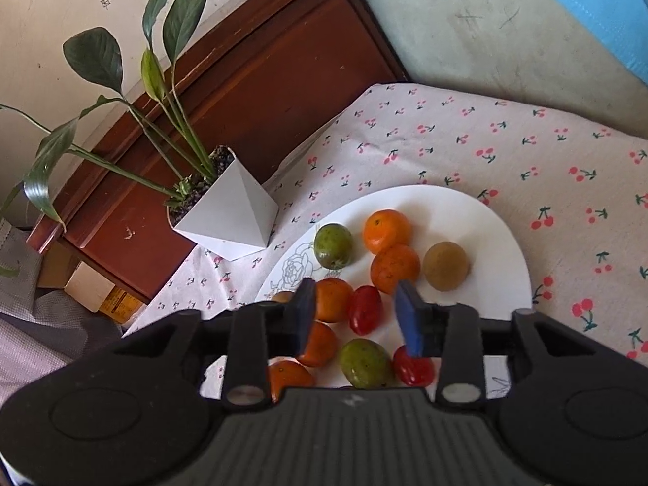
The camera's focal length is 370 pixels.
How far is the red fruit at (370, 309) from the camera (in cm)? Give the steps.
True span ~ 2.2 cm
Edges: (347, 312), (383, 308)
Apparent span = sqrt((383 - 347)**2 + (312 - 308)**2) = 36 px
Distance from the camera = focal length * true span / apparent span = 370 * 2.2 / 36 = 22.6 cm
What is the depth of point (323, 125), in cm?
43.4
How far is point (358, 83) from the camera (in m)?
0.436
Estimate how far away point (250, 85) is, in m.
0.374
